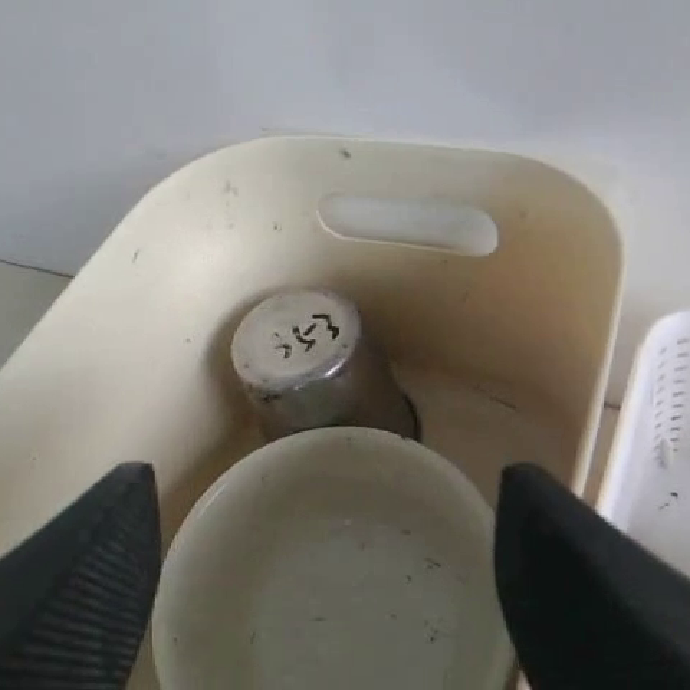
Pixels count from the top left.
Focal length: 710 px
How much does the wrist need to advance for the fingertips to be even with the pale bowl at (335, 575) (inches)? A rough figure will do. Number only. 5
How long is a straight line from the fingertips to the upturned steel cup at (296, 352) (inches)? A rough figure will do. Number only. 7
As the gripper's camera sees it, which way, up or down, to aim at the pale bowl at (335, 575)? down
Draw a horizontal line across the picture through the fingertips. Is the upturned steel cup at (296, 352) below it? no
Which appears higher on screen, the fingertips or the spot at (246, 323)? the spot at (246, 323)
